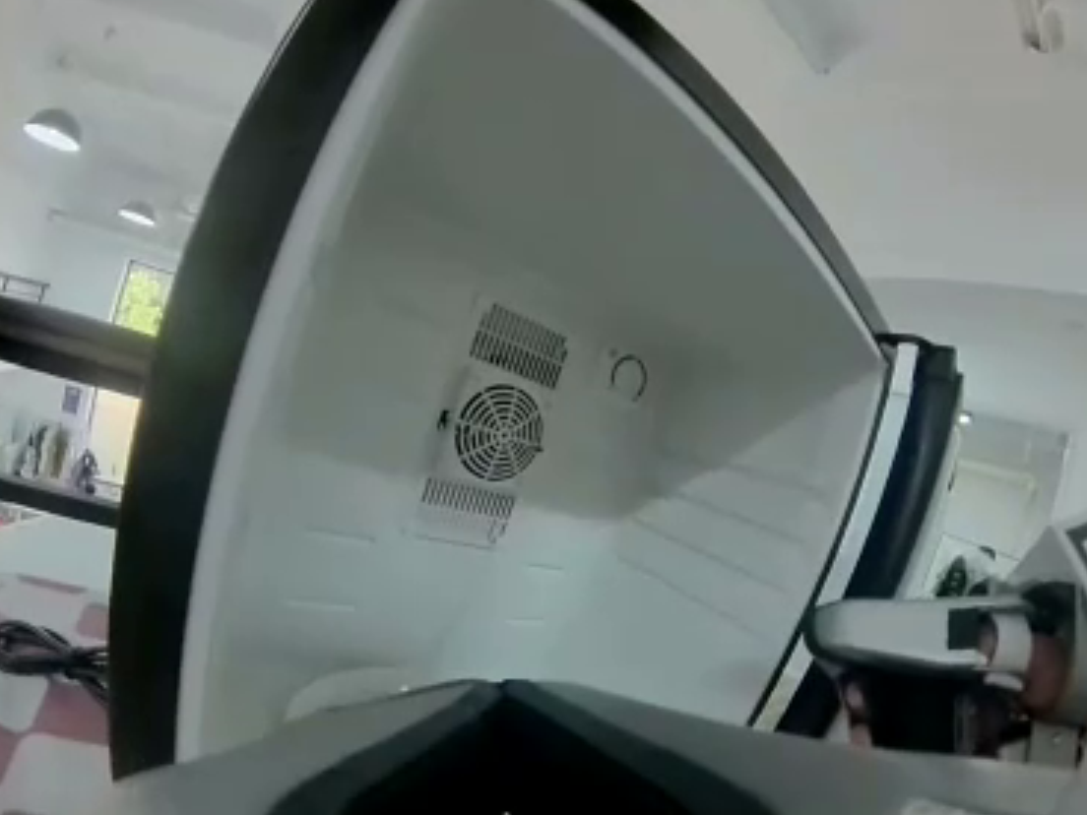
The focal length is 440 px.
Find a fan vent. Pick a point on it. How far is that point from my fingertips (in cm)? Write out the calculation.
Where the fingertips would meet: at (515, 680), depth ≈ 11.0 cm
Fan vent: at (497, 423), depth ≈ 38.0 cm
Forward = object depth - fingertip depth = 38.0 - 11.0 = 27.0 cm
Right of the fingertips ≈ 0.3 cm
Down from the fingertips ≈ -9.8 cm
Distance = sqrt(forward^2 + right^2 + down^2) = sqrt(27.0^2 + 0.3^2 + (-9.8)^2) = 28.7 cm
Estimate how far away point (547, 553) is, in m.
0.452
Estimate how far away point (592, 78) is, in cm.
13.7
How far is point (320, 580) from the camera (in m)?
0.354
